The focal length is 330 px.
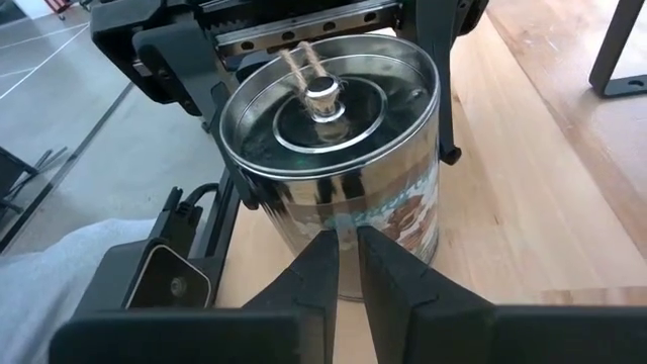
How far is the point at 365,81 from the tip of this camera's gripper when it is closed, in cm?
5.7

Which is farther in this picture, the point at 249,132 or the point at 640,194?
the point at 640,194

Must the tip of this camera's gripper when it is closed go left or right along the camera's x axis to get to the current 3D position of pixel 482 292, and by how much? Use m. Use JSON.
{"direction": "right", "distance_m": 0.061}

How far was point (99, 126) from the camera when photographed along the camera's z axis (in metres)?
2.095

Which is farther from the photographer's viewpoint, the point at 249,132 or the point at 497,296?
the point at 497,296

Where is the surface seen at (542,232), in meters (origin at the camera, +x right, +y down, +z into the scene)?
(0.105, 0.023, 0.154)

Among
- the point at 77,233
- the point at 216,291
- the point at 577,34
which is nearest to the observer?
the point at 216,291

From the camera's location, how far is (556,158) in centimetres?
17.8

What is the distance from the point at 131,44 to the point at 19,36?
555.8 centimetres

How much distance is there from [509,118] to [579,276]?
0.345ft

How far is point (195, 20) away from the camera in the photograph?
0.126 m

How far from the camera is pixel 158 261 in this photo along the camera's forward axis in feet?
0.456

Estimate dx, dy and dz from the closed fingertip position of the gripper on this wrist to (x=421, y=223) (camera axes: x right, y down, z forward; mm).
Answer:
(28, -3, 15)

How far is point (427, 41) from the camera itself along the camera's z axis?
0.136 metres

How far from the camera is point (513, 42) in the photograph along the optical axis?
25.4cm

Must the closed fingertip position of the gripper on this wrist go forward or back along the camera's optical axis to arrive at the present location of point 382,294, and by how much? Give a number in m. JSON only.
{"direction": "back", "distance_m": 0.028}

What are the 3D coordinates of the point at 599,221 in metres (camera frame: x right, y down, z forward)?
(0.130, 0.018, 0.150)

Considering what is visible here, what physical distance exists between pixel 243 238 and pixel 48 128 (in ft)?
9.184

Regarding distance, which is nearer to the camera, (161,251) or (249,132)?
(249,132)

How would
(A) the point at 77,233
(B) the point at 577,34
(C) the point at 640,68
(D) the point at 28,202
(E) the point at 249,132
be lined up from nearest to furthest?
(E) the point at 249,132 < (C) the point at 640,68 < (B) the point at 577,34 < (A) the point at 77,233 < (D) the point at 28,202

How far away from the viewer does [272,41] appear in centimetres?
14.8

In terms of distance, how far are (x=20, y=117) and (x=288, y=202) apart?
337.9 cm

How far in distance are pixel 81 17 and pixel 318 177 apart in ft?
17.282

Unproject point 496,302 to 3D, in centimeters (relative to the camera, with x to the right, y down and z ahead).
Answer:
(7.6, 5.1, 14.0)

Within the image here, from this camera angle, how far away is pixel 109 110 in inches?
86.91

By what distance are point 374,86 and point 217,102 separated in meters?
0.064

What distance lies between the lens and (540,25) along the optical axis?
0.260m
